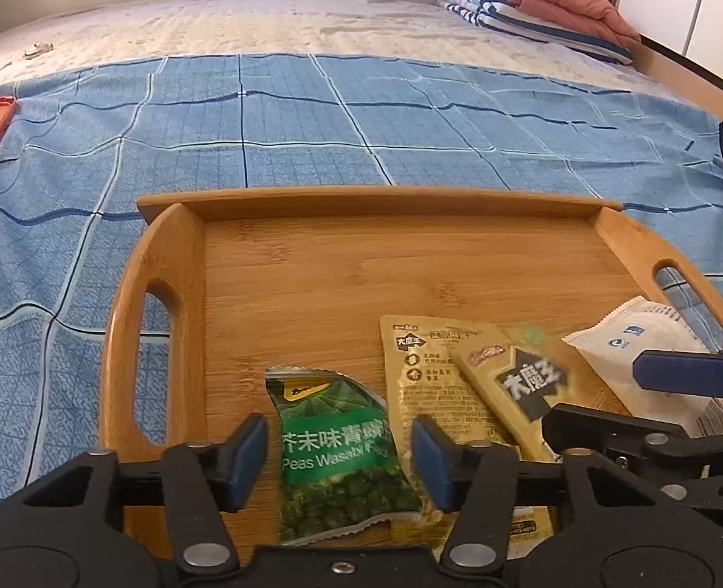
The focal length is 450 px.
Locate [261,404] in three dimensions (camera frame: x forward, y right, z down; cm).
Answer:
(18.7, -4.3, 4.7)

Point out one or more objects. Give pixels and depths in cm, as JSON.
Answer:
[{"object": "bamboo tray", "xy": [394, 259], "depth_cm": 26.8}, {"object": "blue checked bedsheet", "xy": [42, 174], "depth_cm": 30.0}]

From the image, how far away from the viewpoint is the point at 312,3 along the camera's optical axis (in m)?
1.034

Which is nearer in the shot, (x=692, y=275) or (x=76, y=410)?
(x=76, y=410)

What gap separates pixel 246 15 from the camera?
85.5 cm

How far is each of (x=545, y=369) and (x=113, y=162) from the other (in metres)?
0.344

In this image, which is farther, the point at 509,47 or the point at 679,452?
the point at 509,47

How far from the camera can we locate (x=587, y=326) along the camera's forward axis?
253 mm

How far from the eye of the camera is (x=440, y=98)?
522 mm

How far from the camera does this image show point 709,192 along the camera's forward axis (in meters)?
0.479

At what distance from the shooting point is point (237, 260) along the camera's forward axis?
0.247 metres

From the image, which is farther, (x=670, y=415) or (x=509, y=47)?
(x=509, y=47)

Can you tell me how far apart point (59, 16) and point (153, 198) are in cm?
134.3

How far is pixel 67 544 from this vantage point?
51 mm

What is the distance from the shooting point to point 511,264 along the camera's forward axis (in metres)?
0.283

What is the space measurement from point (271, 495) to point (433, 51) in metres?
0.810

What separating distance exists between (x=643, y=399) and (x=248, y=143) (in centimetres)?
34.7

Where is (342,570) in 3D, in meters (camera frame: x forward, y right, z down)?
(0.056, -0.002, 0.040)
